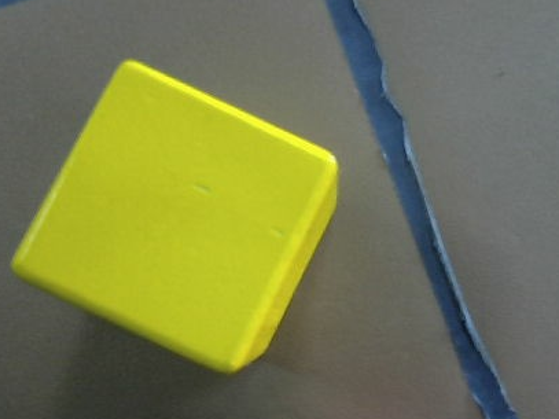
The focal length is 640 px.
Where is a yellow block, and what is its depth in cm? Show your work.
Pixel: (180, 223)
Edges: (128, 327), (233, 108)
Apparent size = √((233 − 128)² + (327 − 108)²) = 243 px
Actual size ≈ 4.9 cm
Depth = focal length × actual size ÷ apparent size = 640 × 4.9 ÷ 243 = 12.9 cm
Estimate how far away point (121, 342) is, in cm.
17.4
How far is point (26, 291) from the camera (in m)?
0.17
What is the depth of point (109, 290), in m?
0.13
